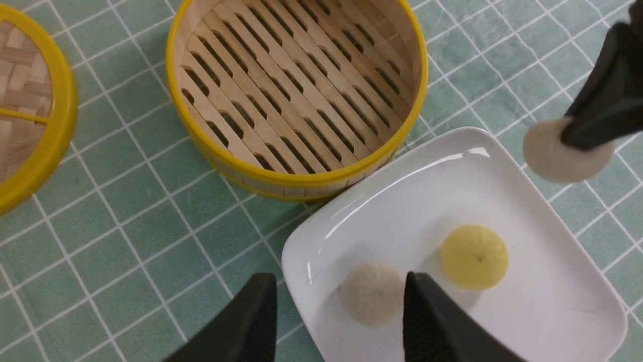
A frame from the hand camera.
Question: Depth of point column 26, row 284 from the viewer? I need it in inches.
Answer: 15.1

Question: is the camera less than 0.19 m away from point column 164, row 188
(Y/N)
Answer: N

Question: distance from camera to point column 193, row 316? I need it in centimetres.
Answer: 38.6

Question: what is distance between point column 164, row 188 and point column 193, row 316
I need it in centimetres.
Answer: 11.7

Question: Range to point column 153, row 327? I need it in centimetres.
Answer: 38.2

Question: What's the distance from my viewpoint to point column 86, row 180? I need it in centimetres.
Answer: 41.1

